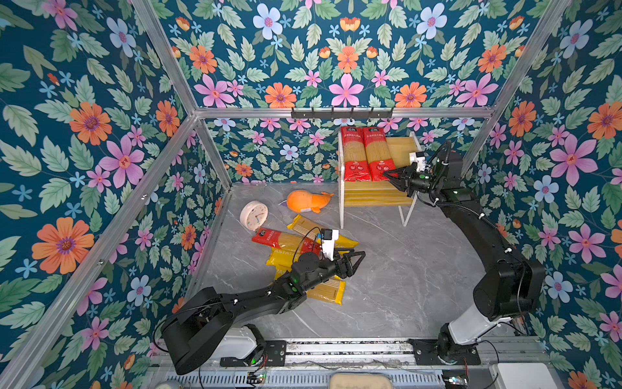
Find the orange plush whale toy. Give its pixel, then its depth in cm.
(301, 200), 107.0 cm
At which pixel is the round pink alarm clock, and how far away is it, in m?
(254, 214), 1.008 m
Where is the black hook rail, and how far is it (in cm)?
(313, 115), 93.5 cm
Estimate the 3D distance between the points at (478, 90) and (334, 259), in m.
0.832
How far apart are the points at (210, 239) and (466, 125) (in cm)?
123.6
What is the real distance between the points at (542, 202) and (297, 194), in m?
0.893
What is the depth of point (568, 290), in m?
0.685
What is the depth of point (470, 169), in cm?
113.6
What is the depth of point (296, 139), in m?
1.071
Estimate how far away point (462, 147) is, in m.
1.096
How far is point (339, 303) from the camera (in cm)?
84.6
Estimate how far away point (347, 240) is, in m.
1.007
